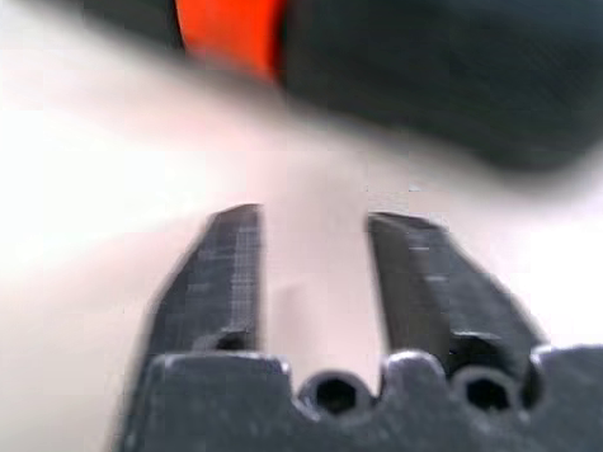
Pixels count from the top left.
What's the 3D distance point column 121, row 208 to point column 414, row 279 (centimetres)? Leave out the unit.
8.7

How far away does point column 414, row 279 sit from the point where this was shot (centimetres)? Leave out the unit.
8.0

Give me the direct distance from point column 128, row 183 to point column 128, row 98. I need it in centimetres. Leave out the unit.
3.2

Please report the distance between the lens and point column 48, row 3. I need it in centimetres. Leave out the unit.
17.0

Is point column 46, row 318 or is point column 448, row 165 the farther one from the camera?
point column 448, row 165

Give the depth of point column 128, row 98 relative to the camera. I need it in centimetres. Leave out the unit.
15.1

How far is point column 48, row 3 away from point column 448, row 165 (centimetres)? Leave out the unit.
14.9

